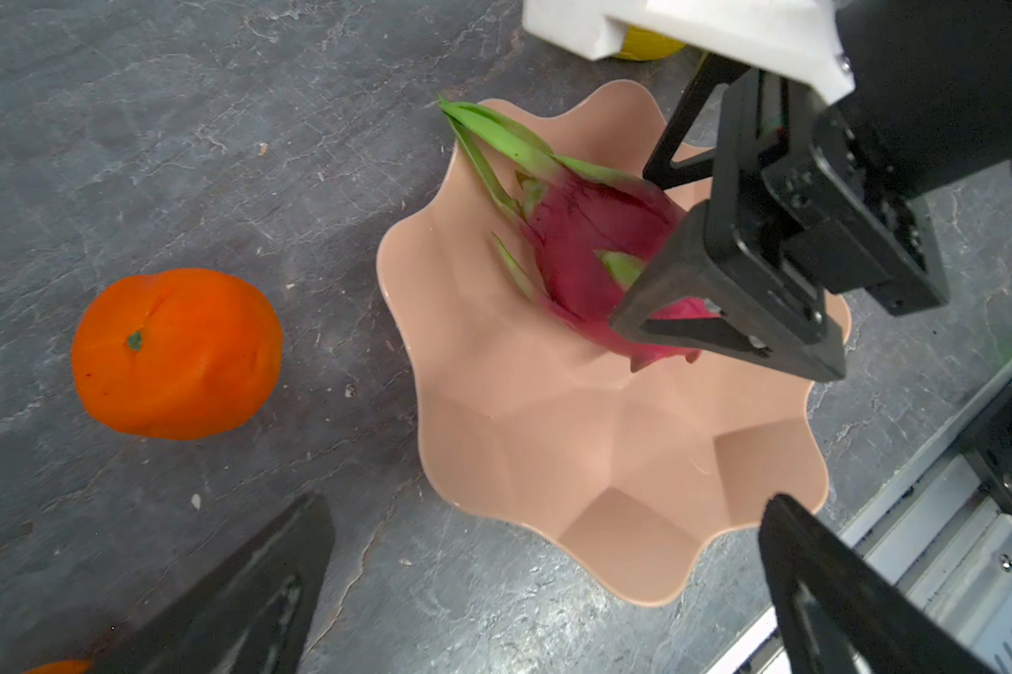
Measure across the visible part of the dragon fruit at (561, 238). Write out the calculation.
Real size: about 7.6 cm
Edge pixels: (524, 293), (610, 168)
Size in pixels = sqrt((610 - 524)^2 + (293 - 168)^2) = 152 px
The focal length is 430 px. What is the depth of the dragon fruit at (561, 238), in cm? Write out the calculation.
Distance = focal length * real size / size in pixels = 430 * 7.6 / 152 = 21.5 cm
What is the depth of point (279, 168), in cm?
27.4
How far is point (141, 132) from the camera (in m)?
0.263
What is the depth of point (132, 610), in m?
0.193
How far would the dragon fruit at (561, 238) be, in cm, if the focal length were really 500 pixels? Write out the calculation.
Distance = focal length * real size / size in pixels = 500 * 7.6 / 152 = 25.0 cm
